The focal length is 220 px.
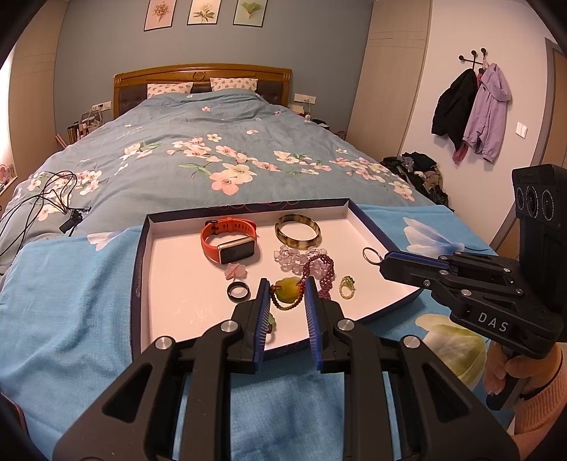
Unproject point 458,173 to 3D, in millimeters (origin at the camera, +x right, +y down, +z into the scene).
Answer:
(1303, -414, 1235)

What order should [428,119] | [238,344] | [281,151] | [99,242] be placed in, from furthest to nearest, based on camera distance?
1. [428,119]
2. [281,151]
3. [99,242]
4. [238,344]

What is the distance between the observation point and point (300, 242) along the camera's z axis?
26.7 cm

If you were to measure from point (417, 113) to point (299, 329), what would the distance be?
2.056 m

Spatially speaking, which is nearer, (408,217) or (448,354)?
(448,354)

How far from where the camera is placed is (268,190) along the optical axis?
0.509 metres

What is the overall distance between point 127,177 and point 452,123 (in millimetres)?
1790

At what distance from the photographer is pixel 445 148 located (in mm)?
1301

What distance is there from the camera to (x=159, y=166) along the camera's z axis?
469 mm

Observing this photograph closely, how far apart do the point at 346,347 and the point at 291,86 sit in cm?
243.1

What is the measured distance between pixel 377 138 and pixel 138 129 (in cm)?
211.6

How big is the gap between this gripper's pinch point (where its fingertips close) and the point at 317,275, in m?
0.114

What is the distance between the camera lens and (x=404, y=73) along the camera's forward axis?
4.738 ft

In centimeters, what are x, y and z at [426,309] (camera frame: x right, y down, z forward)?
(17.4, 10.0, 21.7)

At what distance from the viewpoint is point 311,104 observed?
215.2 centimetres

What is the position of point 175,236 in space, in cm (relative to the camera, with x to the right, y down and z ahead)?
(-13.9, 1.0, 25.0)

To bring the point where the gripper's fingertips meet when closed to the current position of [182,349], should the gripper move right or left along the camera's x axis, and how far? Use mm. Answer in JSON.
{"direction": "left", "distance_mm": 40}

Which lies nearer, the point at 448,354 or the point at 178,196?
the point at 448,354

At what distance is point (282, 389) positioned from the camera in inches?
5.46

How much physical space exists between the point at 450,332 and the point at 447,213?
38.4cm

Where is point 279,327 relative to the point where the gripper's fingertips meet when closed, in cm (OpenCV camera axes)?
(-0.6, 5.5, 5.3)

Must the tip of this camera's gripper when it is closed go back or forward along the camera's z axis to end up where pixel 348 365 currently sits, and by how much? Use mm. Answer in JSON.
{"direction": "back", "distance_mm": 66}

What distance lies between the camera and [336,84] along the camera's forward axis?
2045mm

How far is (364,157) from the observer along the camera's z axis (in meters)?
0.977

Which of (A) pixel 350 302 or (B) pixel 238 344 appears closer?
(B) pixel 238 344

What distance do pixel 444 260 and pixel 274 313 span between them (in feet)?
0.511

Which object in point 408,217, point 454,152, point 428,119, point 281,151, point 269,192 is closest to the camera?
point 408,217
